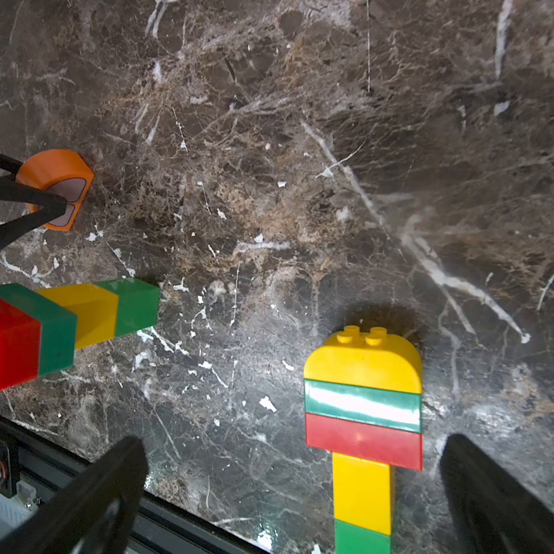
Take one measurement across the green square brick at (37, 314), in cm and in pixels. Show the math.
Actual size ≈ 6.1 cm
Edge pixels: (19, 285), (70, 366)
Size in the image = sqrt((70 - 19)^2 + (366 - 285)^2) = 96 px
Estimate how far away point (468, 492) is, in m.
0.08
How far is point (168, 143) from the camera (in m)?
0.24
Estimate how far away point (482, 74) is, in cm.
15.9
